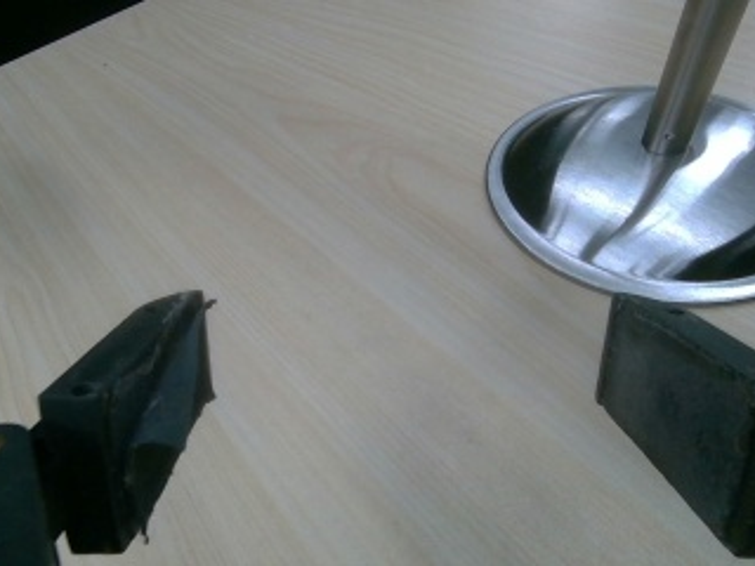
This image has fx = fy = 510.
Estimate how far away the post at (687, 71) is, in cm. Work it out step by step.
Real span ≈ 1.9 cm
Edge pixels: (665, 62), (713, 82)
Apparent span = √((713 − 665)² + (82 − 62)²) = 52 px
Distance from the camera = focal length × real span ÷ apparent span = 510 × 1.9 ÷ 52 = 18.6 cm
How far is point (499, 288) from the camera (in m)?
0.213
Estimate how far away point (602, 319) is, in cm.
19.6
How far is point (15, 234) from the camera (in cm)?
28.6
